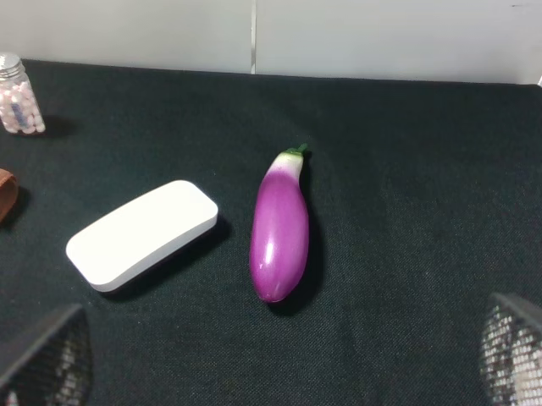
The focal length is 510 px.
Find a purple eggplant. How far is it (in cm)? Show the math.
Location: (279, 244)
Endpoints: (253, 223), (308, 223)
Size in pixels = 308 − 253 = 55 px
Physical size ≈ 4.9 cm
Depth = focal length × physical size ÷ size in pixels = 510 × 4.9 ÷ 55 = 45.4 cm
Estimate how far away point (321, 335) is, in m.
0.420
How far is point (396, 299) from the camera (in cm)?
44.8
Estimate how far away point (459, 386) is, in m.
0.399
